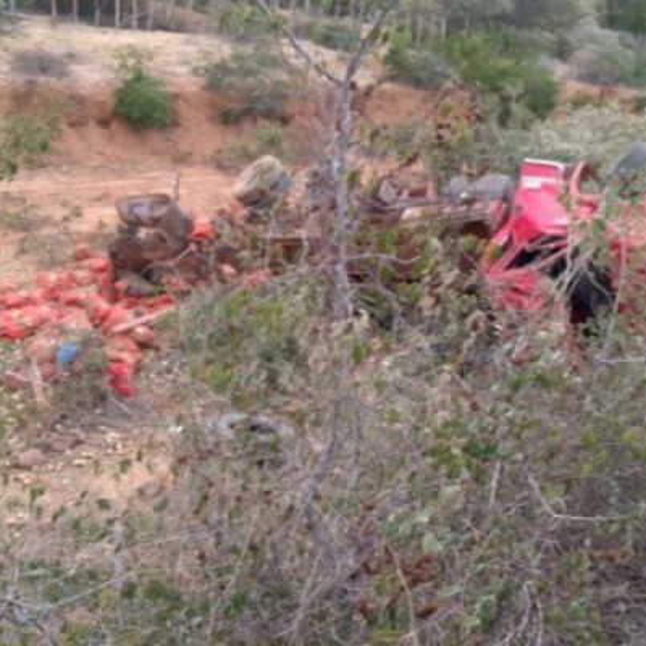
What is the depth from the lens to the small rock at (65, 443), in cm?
517.2
